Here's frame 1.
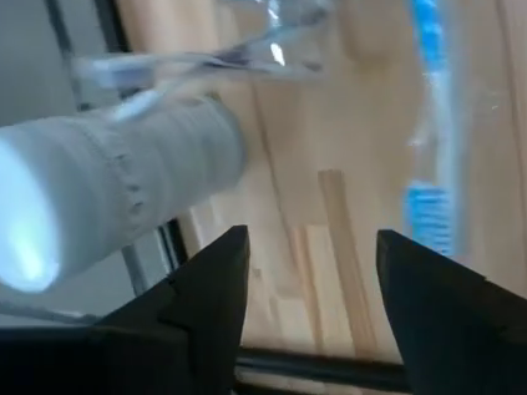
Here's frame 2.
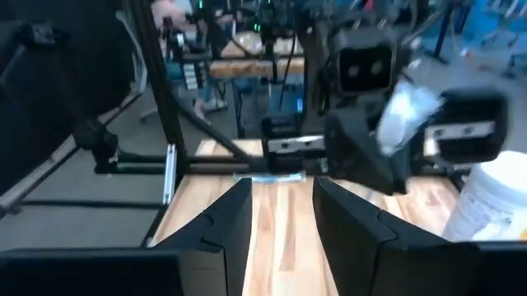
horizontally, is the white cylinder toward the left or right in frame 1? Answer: left
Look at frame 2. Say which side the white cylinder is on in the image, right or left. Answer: right
